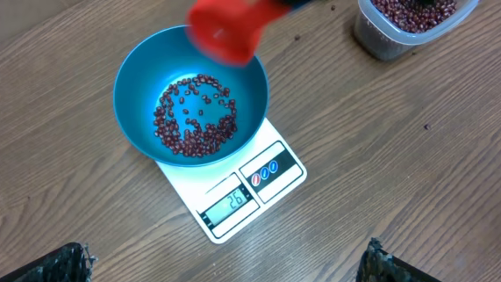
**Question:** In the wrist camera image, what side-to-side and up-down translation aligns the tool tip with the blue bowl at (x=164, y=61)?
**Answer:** Aligning the claw with the blue bowl at (x=164, y=61) in the gripper frame takes 7.7 centimeters to the left and 2.6 centimeters up.

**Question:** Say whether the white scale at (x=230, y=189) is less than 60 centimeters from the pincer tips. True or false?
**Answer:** true

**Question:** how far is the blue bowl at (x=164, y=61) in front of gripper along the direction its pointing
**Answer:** The forward distance from the fingertips along the tool axis to the blue bowl at (x=164, y=61) is 29.8 centimeters.

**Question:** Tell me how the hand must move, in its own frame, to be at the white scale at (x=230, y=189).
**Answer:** In the end effector's own frame, reaching the white scale at (x=230, y=189) takes a move of 0.5 centimeters to the right, 12.1 centimeters down and 23.6 centimeters forward.

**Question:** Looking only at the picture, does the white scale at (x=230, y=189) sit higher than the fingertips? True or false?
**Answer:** True.

